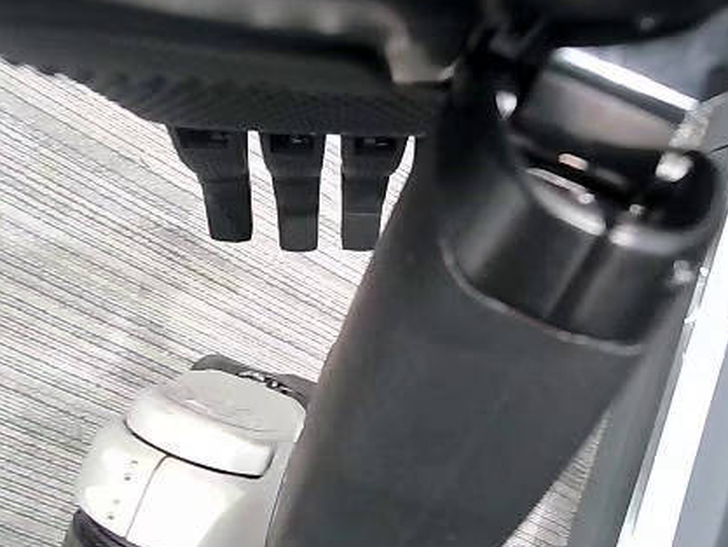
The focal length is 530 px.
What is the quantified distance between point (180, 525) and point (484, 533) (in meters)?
0.157

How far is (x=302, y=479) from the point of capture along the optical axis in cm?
7.1

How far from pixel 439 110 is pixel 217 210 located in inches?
4.04

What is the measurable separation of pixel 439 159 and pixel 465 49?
1.0 cm

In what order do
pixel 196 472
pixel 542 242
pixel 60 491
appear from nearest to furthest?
pixel 542 242
pixel 196 472
pixel 60 491

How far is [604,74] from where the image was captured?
0.166 feet

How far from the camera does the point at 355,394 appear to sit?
6.3 centimetres

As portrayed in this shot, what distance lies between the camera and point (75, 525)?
0.645ft

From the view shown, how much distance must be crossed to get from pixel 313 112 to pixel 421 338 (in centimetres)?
3.0

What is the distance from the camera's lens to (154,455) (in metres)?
0.193

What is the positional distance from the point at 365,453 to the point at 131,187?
553 mm

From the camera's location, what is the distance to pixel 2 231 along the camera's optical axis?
19.82 inches

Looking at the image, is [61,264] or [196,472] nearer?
[196,472]

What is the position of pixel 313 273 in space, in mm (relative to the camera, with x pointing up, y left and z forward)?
(-1, 59, 608)

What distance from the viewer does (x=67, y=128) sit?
535 mm

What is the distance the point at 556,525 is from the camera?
0.632m

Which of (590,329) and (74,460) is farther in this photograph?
(74,460)

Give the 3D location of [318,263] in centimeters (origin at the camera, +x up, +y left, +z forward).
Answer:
(1.1, 5.3, 61.1)

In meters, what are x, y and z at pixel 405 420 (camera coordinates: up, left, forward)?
(-0.017, -0.005, 0.060)

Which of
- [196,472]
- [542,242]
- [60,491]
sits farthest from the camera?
[60,491]

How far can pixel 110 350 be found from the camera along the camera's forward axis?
0.523 metres

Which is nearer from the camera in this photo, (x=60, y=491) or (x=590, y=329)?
(x=590, y=329)
